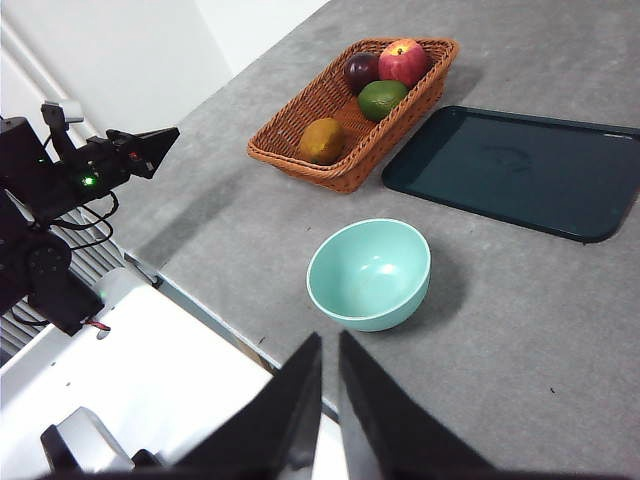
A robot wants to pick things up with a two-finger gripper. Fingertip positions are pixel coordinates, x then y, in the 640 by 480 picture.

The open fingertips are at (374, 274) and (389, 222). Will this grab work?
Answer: Yes

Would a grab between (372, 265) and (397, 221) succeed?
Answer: Yes

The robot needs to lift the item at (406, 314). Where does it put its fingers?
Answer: [[384, 276], [452, 281]]

